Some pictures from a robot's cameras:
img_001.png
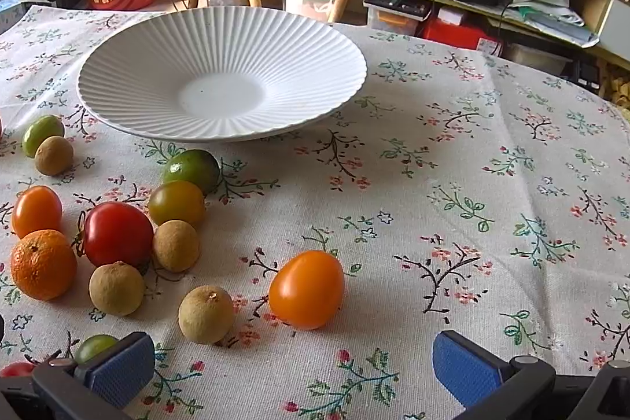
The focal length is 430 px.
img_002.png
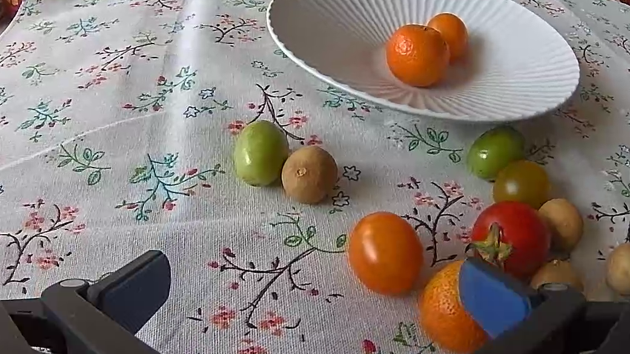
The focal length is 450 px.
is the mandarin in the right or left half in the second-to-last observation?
left
